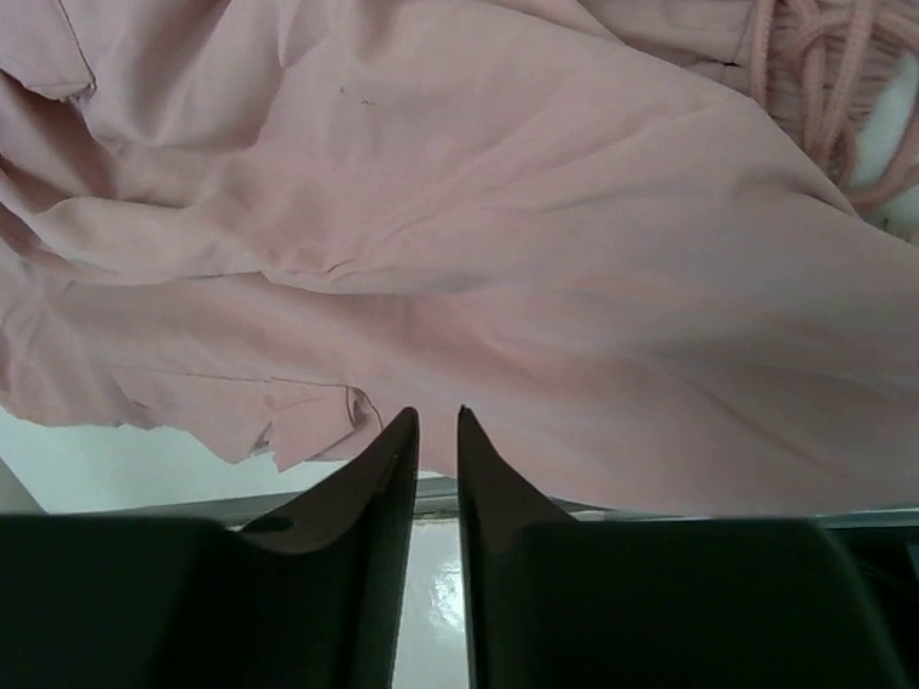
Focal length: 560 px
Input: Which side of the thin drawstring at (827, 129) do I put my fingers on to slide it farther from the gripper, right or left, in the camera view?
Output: left
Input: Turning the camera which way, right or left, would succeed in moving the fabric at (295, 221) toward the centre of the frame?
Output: left
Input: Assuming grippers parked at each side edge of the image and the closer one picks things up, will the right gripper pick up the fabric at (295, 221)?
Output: no
